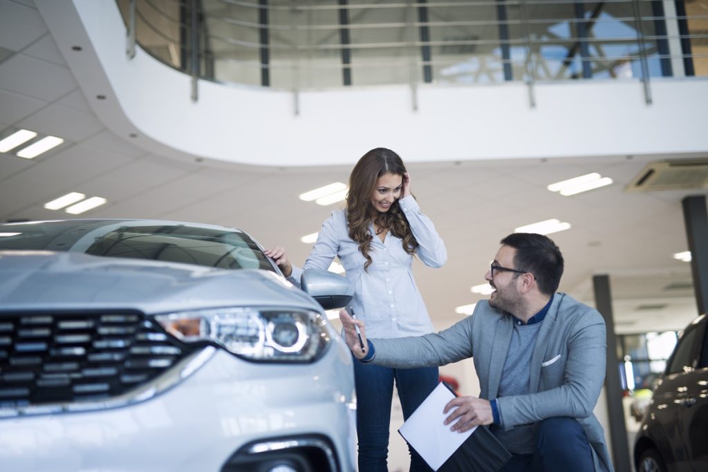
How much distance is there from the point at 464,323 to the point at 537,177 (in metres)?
5.52

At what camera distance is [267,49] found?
28.2 ft

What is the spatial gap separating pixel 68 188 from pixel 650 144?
19.6 ft

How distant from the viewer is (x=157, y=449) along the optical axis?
3.91 ft

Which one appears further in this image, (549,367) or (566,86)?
(566,86)

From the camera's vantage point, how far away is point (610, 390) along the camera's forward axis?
12.3 meters

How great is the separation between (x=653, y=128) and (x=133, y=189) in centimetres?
542

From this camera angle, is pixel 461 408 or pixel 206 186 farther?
pixel 206 186

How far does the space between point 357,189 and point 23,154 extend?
4852 millimetres

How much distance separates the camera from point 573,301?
7.64 ft

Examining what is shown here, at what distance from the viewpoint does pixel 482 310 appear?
95.6 inches

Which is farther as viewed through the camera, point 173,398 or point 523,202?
point 523,202

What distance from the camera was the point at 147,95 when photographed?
6105 millimetres

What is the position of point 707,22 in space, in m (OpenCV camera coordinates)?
(4.04, -2.44, 8.20)

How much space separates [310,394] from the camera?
134cm

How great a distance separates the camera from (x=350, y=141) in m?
7.06

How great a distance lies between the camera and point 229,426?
1242 mm

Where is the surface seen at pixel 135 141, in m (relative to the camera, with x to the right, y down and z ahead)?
(-1.92, -0.83, 6.29)

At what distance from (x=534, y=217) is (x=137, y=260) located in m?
8.11

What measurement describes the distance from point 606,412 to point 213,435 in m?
14.6

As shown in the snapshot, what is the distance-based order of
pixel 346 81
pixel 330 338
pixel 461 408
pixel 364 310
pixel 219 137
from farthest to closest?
pixel 346 81 → pixel 219 137 → pixel 364 310 → pixel 461 408 → pixel 330 338

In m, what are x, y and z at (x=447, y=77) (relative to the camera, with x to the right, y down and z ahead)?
(1.07, -1.82, 8.22)

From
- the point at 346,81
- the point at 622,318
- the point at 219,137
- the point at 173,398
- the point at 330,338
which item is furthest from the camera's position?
the point at 622,318
